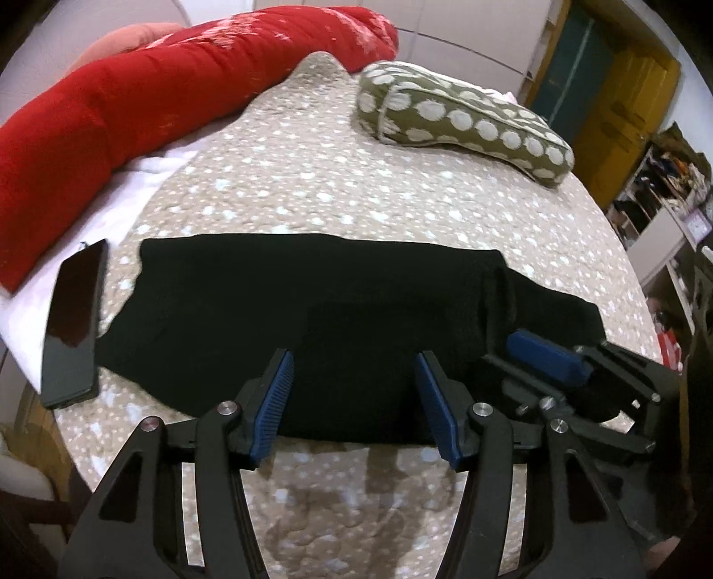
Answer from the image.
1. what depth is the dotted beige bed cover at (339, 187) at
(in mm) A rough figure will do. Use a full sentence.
The camera is separated from the dotted beige bed cover at (339, 187) by 278 mm.
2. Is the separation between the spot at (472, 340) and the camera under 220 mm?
yes
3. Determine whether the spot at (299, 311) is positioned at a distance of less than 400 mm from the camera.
yes
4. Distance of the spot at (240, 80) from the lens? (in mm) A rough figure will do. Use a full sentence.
The camera sees the spot at (240, 80) at a depth of 310 mm.
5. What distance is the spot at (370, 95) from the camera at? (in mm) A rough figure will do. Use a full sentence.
From the viewpoint of this photo, the spot at (370, 95) is 328 mm away.
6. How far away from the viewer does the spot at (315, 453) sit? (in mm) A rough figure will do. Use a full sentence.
The z-distance from the camera to the spot at (315, 453) is 137 mm.
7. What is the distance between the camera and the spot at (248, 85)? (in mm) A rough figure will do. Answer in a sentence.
The distance from the camera to the spot at (248, 85) comes out to 332 mm.
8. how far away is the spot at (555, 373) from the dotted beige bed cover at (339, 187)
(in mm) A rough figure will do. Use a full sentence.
Measured in 3D, the distance from the dotted beige bed cover at (339, 187) to the spot at (555, 373) is 258 mm.
